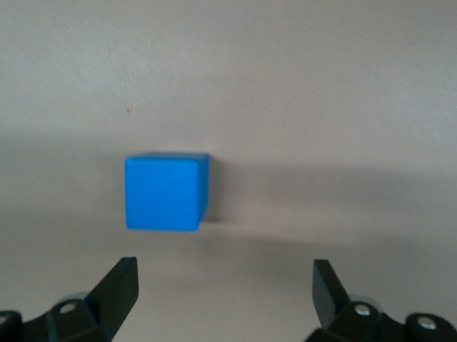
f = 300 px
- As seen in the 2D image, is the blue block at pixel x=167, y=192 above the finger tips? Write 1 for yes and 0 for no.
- 1.
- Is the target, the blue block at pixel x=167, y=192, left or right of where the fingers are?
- Should be left.
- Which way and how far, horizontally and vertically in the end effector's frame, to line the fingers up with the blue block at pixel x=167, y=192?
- Move 0.043 m left and 0.032 m up.
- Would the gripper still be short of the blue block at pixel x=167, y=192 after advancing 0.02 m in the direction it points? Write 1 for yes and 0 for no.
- 1
